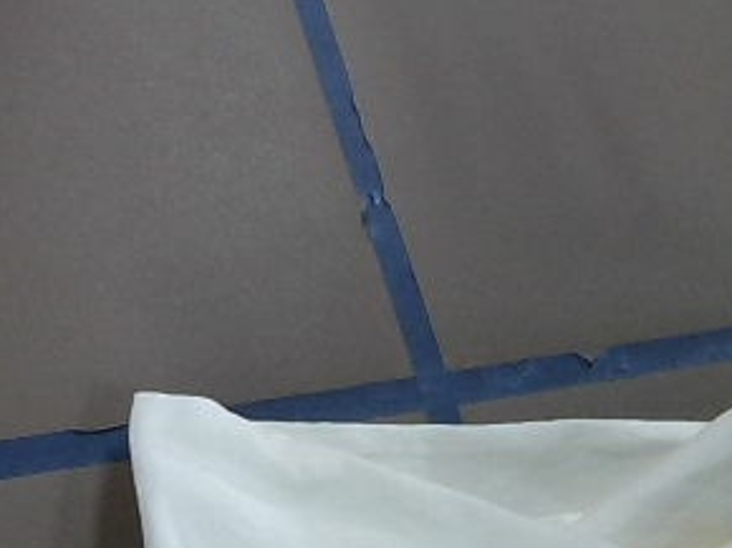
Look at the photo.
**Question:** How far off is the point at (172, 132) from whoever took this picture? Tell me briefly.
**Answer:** 0.336 m from the camera.

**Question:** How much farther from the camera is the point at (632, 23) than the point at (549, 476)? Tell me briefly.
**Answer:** 0.092 m, approximately.

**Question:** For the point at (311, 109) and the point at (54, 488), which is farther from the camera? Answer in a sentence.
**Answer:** The point at (311, 109) is the farther one.

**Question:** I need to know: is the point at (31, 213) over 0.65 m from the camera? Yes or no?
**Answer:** no

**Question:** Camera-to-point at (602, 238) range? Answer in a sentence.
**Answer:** Its depth is about 0.373 m.

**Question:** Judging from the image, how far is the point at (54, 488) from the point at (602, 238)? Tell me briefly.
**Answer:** About 0.185 m, straight-line.

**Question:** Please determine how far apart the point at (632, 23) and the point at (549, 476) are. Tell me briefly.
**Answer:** ~0.172 m

